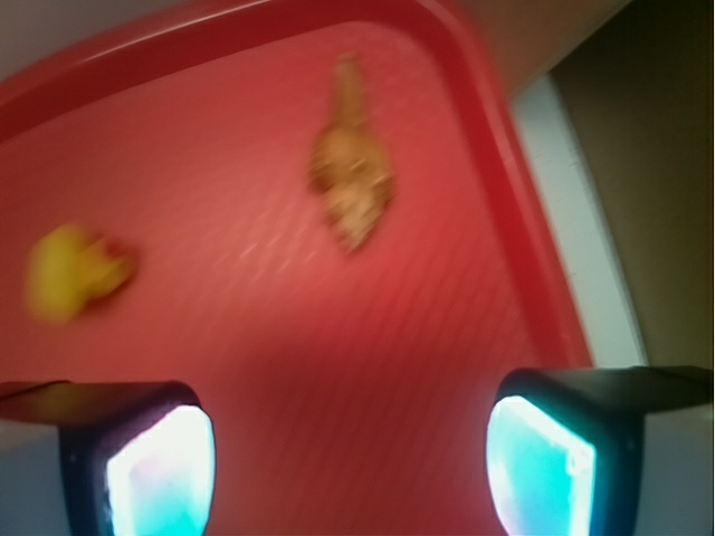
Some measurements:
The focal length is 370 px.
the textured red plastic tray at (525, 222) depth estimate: 0.155 metres
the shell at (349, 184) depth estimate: 0.135 metres
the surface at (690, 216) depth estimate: 0.139 metres
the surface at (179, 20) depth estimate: 0.143 metres
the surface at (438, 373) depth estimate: 0.163 metres
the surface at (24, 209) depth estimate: 0.145 metres
